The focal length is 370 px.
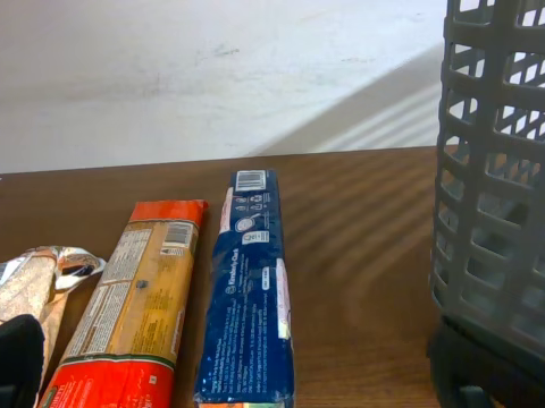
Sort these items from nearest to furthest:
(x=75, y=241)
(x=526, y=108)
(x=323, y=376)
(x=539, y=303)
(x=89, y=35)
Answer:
(x=526, y=108), (x=539, y=303), (x=323, y=376), (x=75, y=241), (x=89, y=35)

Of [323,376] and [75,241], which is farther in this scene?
[75,241]

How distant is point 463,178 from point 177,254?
0.848 ft

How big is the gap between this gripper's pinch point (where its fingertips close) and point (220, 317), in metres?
0.139

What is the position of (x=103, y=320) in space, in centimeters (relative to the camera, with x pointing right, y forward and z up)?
(-13.4, 28.3, -9.2)

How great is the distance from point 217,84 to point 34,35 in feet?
0.906

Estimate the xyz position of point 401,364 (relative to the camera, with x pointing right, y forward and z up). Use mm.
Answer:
(95, 277, -119)

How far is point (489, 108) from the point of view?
0.174m

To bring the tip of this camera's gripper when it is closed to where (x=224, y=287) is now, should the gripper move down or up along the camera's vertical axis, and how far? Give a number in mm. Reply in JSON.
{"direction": "down", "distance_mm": 24}

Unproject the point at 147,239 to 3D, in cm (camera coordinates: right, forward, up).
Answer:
(-13.0, 37.5, -3.7)

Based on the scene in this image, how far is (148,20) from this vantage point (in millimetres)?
517

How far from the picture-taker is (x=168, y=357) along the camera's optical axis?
0.863ft

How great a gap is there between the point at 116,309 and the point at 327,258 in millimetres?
207

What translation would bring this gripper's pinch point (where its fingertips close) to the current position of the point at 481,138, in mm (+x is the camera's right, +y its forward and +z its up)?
(108, 89, 66)

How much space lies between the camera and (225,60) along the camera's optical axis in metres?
0.549

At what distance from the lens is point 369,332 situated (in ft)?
0.993

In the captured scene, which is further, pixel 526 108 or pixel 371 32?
pixel 371 32

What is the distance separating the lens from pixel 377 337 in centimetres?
29.8

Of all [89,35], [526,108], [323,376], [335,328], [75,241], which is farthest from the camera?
[89,35]

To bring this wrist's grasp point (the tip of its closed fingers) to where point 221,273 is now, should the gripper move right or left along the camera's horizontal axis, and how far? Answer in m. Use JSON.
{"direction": "left", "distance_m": 0.030}

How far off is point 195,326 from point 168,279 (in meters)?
0.049

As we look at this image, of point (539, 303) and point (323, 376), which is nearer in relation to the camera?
point (539, 303)

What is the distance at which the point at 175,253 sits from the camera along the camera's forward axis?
359mm

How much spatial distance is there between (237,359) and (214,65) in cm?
46.4

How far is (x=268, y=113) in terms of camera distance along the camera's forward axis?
1.946 feet

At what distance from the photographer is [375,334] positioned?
0.300m

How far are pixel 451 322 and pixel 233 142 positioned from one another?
0.440 m
